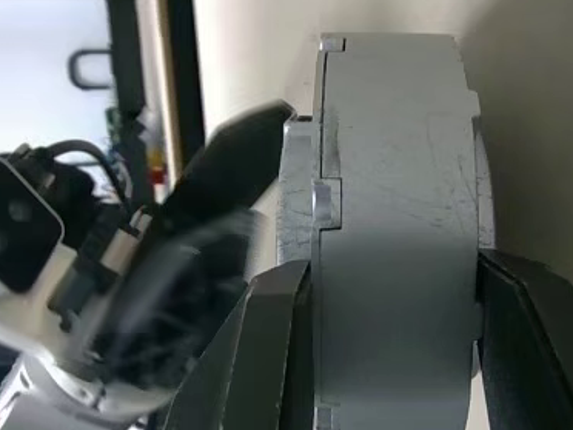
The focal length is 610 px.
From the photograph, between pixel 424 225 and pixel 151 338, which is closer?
pixel 424 225

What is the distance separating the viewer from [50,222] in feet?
0.741

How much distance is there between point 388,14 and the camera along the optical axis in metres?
0.212

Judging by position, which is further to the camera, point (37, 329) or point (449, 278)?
point (37, 329)

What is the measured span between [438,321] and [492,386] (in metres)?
0.012

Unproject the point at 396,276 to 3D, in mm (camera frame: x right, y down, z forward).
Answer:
(17, 9, 90)

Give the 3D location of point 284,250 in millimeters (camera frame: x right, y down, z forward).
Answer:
(0, 6, 100)

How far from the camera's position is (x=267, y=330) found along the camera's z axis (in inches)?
2.87

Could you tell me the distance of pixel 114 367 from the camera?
221 mm

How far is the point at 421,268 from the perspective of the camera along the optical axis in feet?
0.294

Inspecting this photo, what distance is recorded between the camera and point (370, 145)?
0.311ft

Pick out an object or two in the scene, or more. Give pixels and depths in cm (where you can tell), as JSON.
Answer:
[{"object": "lid", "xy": [299, 170]}, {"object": "motor housing", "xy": [392, 241], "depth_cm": 9.0}]

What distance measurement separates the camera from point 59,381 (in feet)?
0.832

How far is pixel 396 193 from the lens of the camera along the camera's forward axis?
9.1 cm

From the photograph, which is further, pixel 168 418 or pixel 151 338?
pixel 151 338

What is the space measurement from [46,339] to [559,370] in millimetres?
188
